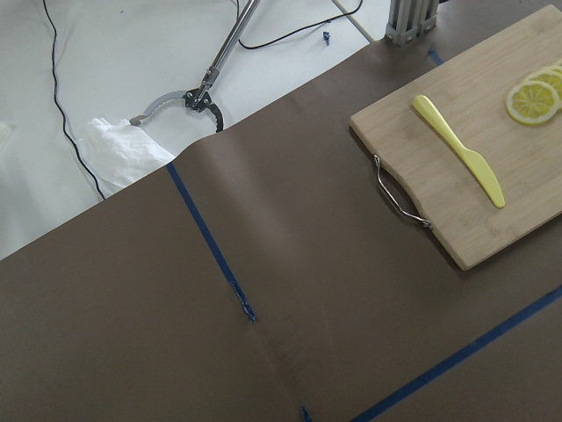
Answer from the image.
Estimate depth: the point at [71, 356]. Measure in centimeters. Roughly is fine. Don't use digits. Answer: Fifty centimetres
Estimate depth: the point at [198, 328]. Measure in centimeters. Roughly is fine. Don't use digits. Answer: Forty-nine centimetres
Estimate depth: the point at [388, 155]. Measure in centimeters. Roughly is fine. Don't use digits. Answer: Fifty-two centimetres
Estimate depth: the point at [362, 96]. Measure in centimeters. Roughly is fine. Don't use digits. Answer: Fifty-seven centimetres
